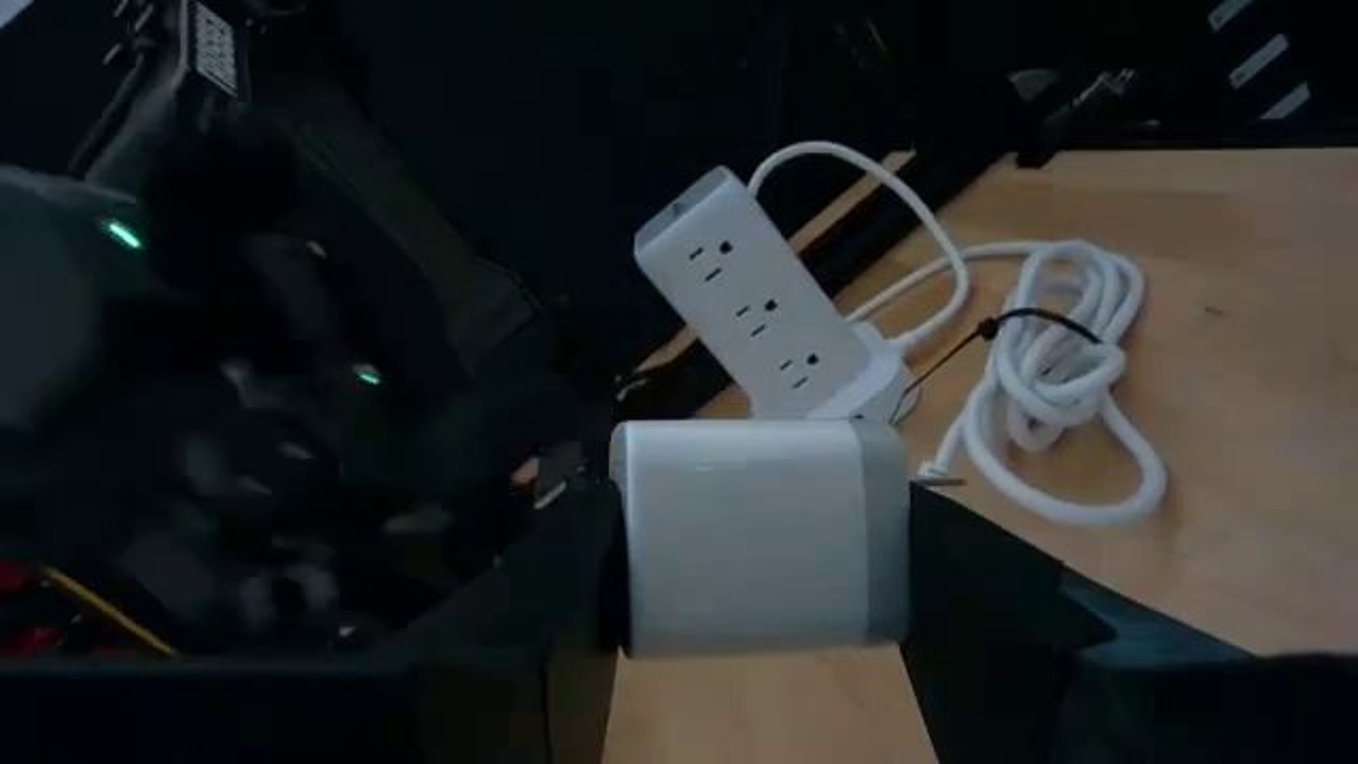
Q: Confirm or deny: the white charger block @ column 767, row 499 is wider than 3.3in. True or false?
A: false
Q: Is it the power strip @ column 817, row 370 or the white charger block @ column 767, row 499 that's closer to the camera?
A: the white charger block
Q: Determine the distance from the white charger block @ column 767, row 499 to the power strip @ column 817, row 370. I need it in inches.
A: It comes to 10.2in.
